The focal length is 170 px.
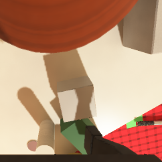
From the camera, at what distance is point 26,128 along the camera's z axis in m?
0.204

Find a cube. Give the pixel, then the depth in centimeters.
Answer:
(76, 98), 16.5 centimeters

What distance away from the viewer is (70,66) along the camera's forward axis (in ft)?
0.625

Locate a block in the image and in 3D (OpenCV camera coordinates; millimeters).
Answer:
(76, 132), at (-6, 57, 181)

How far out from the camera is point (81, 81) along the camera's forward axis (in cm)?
17.9

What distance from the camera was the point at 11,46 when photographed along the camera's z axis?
176 mm

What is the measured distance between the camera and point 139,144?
0.232 meters

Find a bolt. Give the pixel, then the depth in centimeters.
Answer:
(154,122), 21.6 centimeters

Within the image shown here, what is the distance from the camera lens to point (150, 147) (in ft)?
0.773

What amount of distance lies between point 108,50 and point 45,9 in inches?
6.10

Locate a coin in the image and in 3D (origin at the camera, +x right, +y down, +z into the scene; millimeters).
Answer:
(32,145), at (-65, 87, 210)

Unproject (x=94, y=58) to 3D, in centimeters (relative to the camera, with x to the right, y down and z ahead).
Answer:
(1.2, -2.1, 19.2)

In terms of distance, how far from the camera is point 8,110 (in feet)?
0.636

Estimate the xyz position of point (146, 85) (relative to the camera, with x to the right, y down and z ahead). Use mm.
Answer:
(69, 9, 209)

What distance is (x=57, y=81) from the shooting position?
19.3 cm

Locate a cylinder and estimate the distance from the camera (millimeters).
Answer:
[46, 138], 166 millimeters
